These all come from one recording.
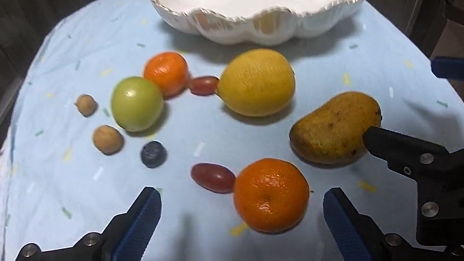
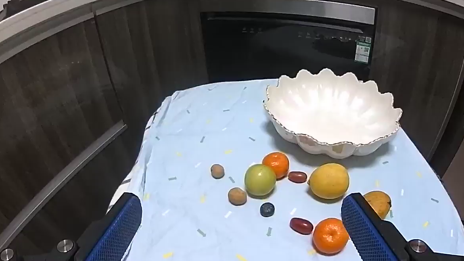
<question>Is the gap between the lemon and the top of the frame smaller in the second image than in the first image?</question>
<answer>no</answer>
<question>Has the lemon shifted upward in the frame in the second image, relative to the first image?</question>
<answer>no</answer>
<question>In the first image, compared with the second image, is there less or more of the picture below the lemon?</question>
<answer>more</answer>
